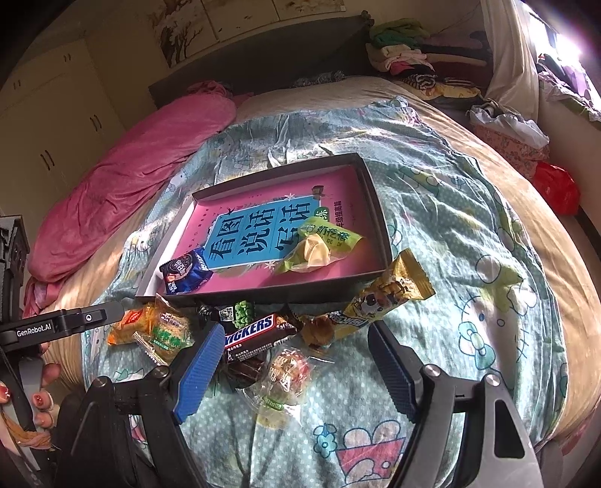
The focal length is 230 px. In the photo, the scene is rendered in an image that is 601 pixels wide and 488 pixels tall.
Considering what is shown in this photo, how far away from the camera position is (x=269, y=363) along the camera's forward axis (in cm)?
17.7

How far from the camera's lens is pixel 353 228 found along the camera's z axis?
25.4 cm

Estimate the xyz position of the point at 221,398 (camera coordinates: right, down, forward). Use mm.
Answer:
(-70, 125, 179)

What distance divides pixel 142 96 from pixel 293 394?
9.298ft

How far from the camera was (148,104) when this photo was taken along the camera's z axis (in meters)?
1.61

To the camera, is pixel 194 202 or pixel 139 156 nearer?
pixel 194 202

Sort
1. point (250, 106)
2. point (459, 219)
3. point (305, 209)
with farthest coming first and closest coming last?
point (250, 106) > point (305, 209) > point (459, 219)

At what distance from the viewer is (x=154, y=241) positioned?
1.231ft

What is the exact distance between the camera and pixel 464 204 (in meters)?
0.23

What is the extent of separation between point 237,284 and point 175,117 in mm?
836

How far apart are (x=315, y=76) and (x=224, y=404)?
1.93 meters

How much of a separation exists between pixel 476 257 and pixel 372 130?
1.354 feet

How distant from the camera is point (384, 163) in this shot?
0.31 m

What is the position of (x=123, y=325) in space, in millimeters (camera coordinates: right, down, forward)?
(-217, 78, 220)

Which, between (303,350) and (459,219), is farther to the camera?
(459,219)

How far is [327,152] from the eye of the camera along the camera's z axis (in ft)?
1.37

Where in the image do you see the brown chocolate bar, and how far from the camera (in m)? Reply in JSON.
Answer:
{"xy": [250, 331], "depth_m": 0.181}

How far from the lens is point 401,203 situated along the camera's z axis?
0.852 feet
